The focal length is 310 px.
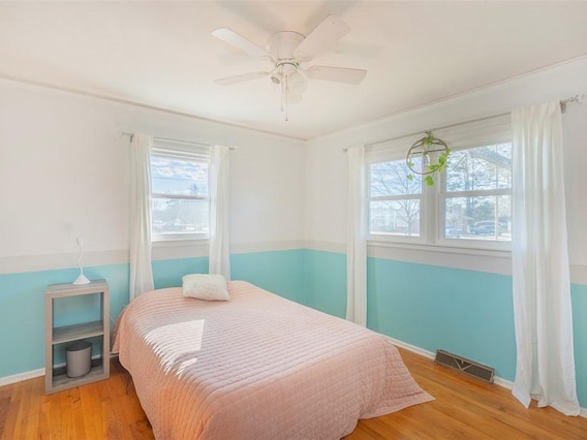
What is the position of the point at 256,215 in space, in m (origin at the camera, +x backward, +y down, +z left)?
(-3.90, -0.06, 0.47)

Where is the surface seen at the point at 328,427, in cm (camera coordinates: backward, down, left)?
(-172, 115, -19)

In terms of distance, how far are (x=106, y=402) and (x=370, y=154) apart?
3319mm

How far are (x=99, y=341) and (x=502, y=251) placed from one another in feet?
11.8

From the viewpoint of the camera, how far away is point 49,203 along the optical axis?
101 inches

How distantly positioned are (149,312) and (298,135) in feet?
9.19

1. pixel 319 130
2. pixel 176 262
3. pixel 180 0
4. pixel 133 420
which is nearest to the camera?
pixel 180 0

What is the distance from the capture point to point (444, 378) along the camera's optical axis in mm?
2632

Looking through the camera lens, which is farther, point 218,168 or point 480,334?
point 218,168

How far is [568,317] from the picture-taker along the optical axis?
213cm

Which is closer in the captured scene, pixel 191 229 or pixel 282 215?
pixel 191 229

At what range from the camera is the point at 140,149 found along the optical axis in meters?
2.91

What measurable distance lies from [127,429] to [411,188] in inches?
121

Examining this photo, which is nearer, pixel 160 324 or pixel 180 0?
pixel 180 0

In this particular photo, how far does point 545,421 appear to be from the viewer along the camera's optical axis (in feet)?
6.82

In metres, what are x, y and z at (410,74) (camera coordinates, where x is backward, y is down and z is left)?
(-2.37, -1.10, -0.89)

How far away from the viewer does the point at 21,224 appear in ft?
8.03

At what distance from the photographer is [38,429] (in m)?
1.90

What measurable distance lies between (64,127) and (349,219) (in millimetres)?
2922

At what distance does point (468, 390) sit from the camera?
245cm

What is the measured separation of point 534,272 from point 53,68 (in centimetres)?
382

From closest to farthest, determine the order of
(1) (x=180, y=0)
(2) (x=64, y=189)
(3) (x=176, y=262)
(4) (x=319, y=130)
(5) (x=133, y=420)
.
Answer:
(1) (x=180, y=0), (5) (x=133, y=420), (2) (x=64, y=189), (3) (x=176, y=262), (4) (x=319, y=130)

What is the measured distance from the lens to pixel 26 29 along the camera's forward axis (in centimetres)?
175
